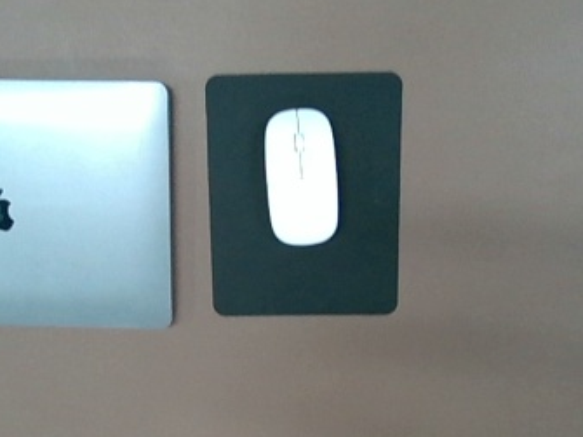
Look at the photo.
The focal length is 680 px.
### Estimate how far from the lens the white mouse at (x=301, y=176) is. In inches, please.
In camera coordinates, the white mouse at (x=301, y=176) has a depth of 21.7 in.

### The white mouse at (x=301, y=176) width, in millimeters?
The width of the white mouse at (x=301, y=176) is 58 mm.

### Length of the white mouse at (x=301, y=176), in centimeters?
The longest visible dimension of the white mouse at (x=301, y=176) is 11.1 cm.

